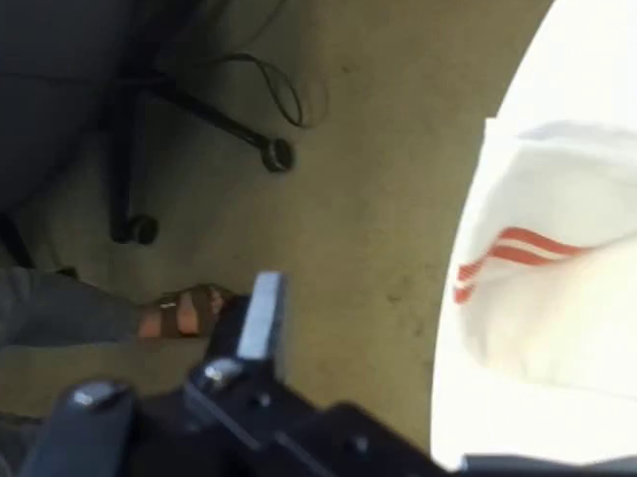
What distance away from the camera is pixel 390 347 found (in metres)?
1.402

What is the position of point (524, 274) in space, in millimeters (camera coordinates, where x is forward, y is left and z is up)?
(395, -115, -20)

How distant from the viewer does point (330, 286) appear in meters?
1.493

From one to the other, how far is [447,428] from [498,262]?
4.27 inches

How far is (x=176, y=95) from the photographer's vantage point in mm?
1562

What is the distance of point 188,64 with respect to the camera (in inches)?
70.13

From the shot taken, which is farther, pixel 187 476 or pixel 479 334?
pixel 479 334

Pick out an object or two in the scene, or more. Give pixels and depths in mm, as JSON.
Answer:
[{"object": "towel", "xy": [601, 299], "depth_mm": 370}]

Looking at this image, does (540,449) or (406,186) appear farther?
(406,186)

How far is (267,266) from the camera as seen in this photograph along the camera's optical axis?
1592 mm

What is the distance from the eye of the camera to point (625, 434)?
1.190 ft

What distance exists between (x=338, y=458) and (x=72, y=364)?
201.6 centimetres

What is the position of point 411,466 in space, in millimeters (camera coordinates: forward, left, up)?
(89, -12, -28)

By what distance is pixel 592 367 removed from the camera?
0.373 meters

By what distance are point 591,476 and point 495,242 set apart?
295 millimetres

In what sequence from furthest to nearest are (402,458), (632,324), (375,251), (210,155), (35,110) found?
(210,155) > (375,251) > (35,110) > (632,324) > (402,458)

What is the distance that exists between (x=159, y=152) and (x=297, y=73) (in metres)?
0.459

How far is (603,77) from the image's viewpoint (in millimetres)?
367
